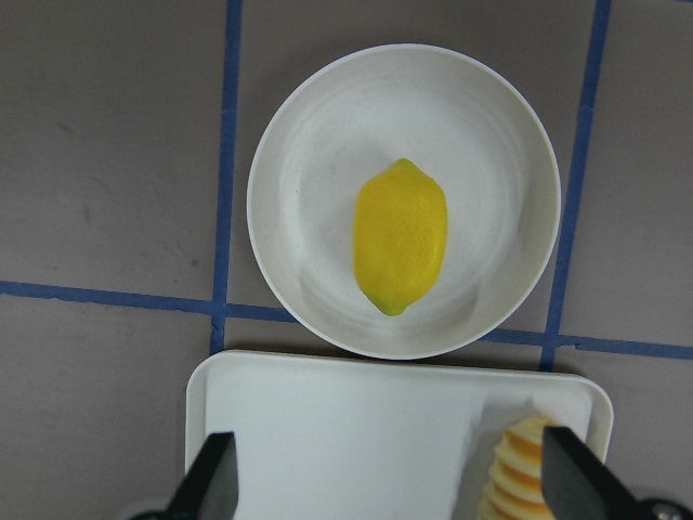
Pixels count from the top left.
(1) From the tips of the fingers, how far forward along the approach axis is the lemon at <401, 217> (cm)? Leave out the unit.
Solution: 12.9
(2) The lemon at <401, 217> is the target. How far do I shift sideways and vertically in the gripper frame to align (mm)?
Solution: 16 right; 70 up
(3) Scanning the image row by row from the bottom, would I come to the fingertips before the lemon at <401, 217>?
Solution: yes
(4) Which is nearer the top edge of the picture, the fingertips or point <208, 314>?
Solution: point <208, 314>
